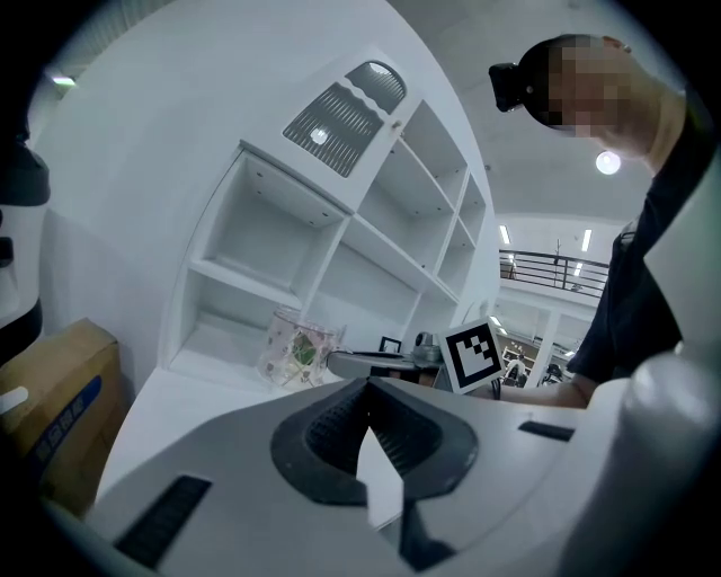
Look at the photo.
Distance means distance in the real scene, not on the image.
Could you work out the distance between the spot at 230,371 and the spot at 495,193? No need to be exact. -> 6.33 meters.
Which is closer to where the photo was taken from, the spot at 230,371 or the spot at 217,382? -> The spot at 217,382.
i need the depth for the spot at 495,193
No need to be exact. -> 3.87 meters.
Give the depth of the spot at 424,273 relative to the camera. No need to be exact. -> 0.60 meters.
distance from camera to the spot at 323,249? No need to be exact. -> 0.42 meters.
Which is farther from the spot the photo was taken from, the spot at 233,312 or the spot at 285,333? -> The spot at 233,312.
